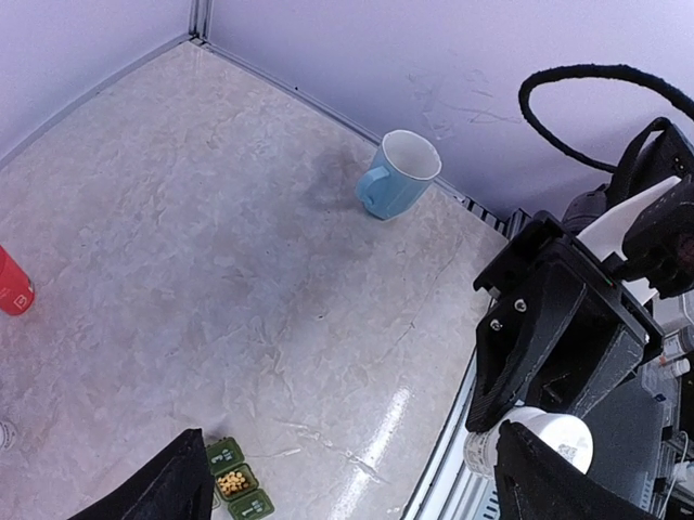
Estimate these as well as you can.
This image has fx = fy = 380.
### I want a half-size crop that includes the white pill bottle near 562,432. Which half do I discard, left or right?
left

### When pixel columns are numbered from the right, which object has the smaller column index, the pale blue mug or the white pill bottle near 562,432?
the white pill bottle

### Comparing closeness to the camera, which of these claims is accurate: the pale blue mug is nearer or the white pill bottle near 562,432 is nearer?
the white pill bottle is nearer

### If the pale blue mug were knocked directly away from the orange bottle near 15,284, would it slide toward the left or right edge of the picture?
right

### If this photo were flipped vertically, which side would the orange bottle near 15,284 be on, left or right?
left

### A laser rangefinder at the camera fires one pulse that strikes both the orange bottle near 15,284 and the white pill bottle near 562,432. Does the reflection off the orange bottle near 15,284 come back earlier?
no

